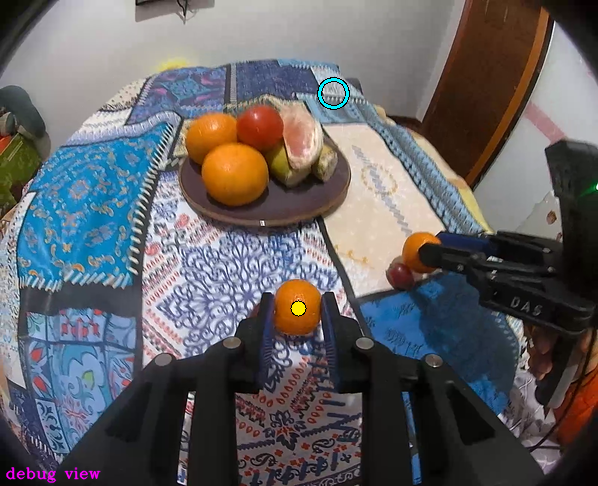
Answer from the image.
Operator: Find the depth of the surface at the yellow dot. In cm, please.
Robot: 12.6
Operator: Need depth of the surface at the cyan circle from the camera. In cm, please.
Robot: 45.4
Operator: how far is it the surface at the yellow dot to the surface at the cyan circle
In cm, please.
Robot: 51.0
